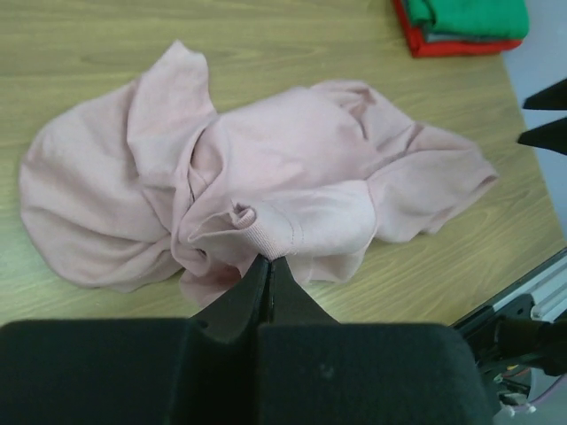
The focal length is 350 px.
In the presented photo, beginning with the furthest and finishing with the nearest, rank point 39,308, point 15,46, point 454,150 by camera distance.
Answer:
point 454,150
point 15,46
point 39,308

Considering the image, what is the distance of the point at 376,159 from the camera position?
1.324ft

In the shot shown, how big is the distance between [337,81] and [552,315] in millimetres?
527

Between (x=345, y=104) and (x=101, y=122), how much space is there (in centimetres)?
27.3

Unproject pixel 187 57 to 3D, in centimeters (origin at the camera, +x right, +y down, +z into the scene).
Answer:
(-9.6, -15.5, 33.7)

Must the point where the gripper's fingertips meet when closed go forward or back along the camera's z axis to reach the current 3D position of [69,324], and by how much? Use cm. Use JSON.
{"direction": "back", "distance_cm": 11.6}

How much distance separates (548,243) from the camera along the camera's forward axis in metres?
0.608

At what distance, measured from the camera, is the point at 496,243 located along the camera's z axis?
1.767ft

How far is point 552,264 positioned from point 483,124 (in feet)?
0.904

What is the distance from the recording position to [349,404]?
29 mm

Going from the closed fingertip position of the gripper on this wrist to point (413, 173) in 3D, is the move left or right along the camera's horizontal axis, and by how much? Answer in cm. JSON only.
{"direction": "right", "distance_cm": 15.2}

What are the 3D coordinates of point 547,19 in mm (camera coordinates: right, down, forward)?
(456, -344, 601)

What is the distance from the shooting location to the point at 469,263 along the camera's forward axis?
19.72 inches

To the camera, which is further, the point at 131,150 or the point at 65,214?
the point at 131,150

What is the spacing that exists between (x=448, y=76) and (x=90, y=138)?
1.728 feet

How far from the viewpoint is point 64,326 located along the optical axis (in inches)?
1.32

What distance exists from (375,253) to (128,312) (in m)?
0.279

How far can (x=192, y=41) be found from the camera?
36.0 cm

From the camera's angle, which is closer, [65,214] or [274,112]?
[65,214]

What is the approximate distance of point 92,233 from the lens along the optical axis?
0.279 metres

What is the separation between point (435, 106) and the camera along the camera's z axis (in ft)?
1.723

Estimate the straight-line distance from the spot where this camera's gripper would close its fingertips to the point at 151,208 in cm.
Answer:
17.9

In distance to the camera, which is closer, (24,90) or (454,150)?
(24,90)

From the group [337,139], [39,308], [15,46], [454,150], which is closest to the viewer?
[39,308]

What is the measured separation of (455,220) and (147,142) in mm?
426

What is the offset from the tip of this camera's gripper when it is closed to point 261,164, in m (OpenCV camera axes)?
(-0.017, -0.069, 0.183)

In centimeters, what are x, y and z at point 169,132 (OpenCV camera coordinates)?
(-10.5, -7.7, 31.3)
